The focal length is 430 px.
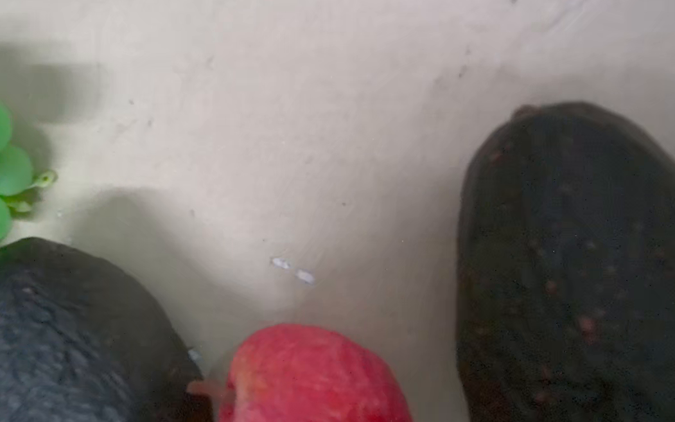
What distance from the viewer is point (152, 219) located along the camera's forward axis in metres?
0.149

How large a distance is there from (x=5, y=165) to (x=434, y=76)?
0.145 metres

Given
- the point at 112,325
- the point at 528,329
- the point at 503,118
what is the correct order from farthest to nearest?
the point at 503,118 → the point at 112,325 → the point at 528,329

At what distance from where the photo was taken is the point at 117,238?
150 mm

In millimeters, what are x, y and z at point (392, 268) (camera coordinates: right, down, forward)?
(16, 17, 141)

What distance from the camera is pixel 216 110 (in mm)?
148

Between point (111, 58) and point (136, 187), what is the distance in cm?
4.7

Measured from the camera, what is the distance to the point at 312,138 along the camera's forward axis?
5.68 inches

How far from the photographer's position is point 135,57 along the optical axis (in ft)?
0.496

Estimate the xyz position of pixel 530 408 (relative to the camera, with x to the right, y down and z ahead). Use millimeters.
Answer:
(34, 34, 85)

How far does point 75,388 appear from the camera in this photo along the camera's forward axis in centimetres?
10.0

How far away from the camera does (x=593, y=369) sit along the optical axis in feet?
0.265

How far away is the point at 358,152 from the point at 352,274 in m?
0.037

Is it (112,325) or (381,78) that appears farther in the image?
(381,78)

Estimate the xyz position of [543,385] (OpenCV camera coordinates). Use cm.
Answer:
(3.6, 2.9, 8.4)

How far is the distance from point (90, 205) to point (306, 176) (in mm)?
83

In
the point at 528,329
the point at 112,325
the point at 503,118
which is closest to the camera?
the point at 528,329

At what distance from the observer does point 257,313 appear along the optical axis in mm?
145

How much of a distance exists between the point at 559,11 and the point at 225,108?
103 millimetres

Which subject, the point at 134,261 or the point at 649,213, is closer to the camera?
the point at 649,213

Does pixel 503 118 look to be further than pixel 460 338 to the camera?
Yes

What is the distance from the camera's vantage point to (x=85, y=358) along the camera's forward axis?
10.2 cm

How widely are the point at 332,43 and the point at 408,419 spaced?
0.349 ft
